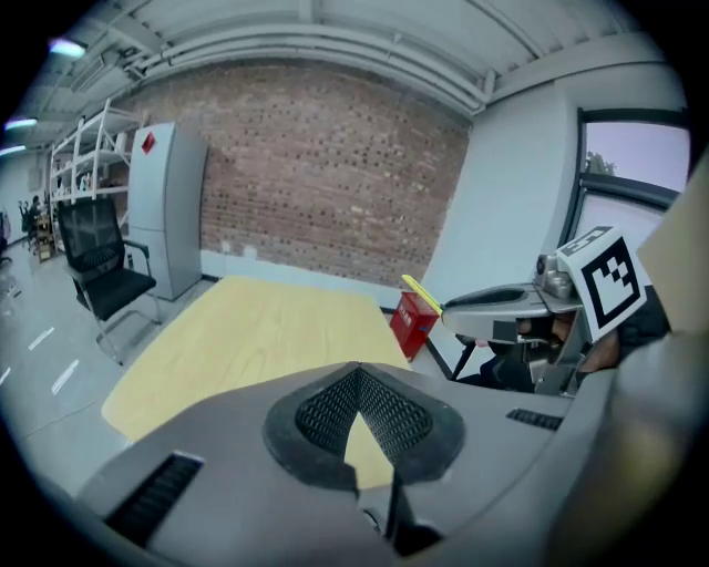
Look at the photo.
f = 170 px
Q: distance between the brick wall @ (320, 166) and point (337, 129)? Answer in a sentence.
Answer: The vector from the brick wall @ (320, 166) to point (337, 129) has a length of 0.38 m.
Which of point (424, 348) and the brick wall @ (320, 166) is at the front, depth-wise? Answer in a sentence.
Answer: Between point (424, 348) and the brick wall @ (320, 166), the one more in the foreground is the brick wall @ (320, 166).
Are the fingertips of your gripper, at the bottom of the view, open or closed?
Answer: Closed, tips touching
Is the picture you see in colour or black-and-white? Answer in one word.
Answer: Colour
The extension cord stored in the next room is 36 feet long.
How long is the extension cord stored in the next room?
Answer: 36 feet
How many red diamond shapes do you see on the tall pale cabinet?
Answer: Just one
